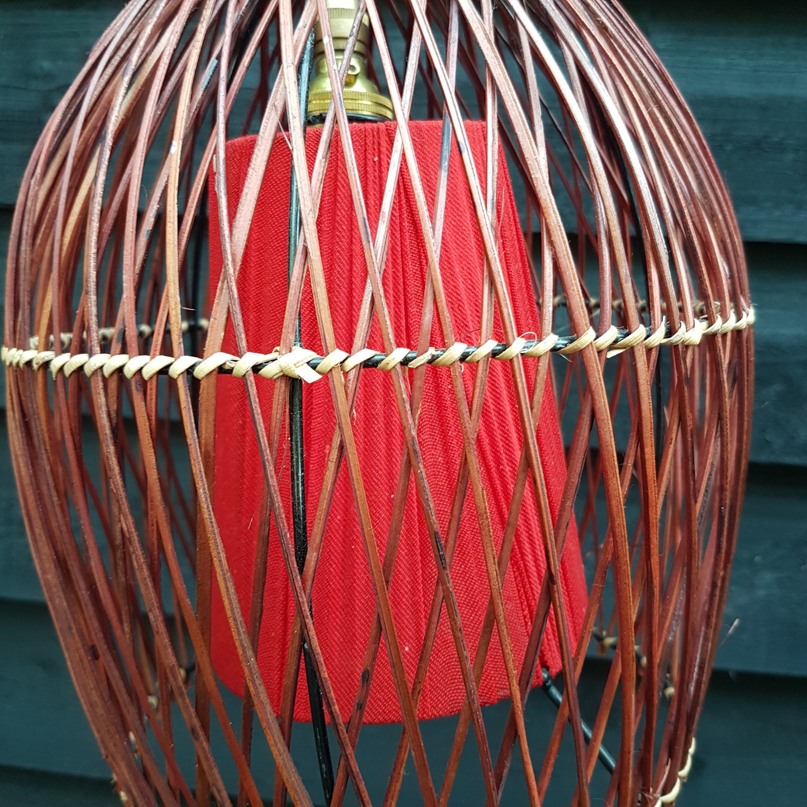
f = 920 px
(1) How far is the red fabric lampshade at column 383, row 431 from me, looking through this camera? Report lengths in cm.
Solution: Somewhere near 34.5 cm.
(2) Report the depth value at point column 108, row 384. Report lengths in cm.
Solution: 31.9 cm or so.
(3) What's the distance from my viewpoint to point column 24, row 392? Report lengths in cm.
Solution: Estimated at 35.2 cm.
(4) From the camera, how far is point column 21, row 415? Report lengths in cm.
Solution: 35.7 cm, roughly.
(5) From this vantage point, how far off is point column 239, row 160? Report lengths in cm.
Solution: I'd estimate 36.4 cm.
